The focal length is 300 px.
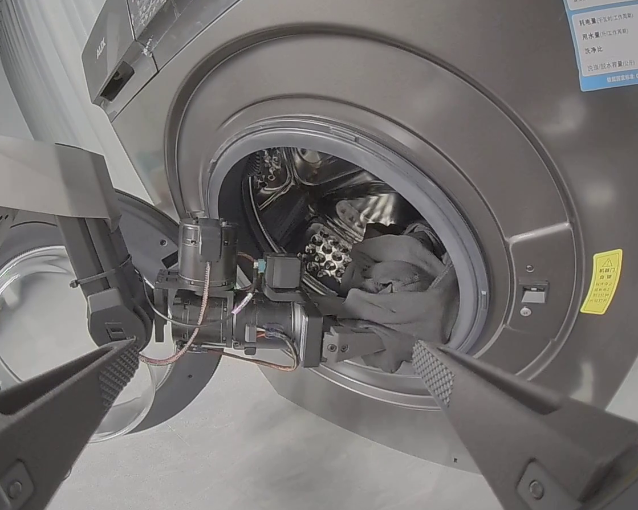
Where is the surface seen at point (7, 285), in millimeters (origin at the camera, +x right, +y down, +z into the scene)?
(-413, 66, 272)

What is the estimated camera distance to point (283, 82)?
187mm

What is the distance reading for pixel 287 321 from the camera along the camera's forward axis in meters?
0.262

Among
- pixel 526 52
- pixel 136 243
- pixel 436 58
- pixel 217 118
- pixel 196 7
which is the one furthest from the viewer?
pixel 136 243

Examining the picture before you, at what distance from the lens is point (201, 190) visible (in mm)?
338

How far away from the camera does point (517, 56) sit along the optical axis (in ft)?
0.358

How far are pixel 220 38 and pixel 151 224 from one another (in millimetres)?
259

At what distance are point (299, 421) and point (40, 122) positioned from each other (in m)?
3.400

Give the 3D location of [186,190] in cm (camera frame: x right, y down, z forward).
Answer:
(-17.5, -8.2, 35.9)

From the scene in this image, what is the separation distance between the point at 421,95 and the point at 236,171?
21.3 cm

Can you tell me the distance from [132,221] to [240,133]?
0.673 feet

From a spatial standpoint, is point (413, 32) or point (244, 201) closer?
point (413, 32)

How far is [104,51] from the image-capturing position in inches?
9.36

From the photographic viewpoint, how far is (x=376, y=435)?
1.762 feet

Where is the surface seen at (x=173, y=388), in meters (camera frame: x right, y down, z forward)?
(-0.228, 0.230, 0.441)

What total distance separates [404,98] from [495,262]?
129mm

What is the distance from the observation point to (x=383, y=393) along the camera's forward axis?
0.406m

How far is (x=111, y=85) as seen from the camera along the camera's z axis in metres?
0.273

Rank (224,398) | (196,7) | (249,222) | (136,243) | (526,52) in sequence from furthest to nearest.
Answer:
(224,398) → (249,222) → (136,243) → (196,7) → (526,52)

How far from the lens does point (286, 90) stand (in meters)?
0.191

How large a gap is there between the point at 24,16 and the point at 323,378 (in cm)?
295.3

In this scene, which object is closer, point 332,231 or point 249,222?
point 249,222

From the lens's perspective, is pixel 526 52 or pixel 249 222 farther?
pixel 249 222
